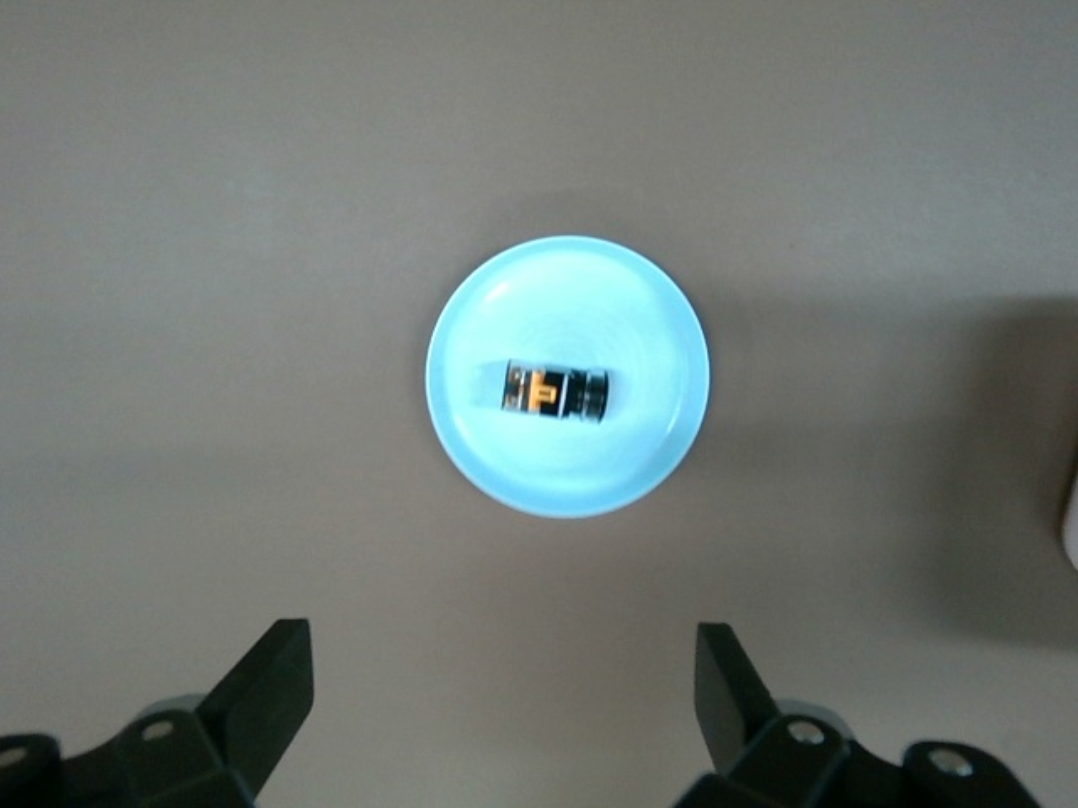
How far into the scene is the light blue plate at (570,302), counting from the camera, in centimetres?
43.1 cm
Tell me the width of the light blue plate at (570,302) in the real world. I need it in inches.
7.3 in
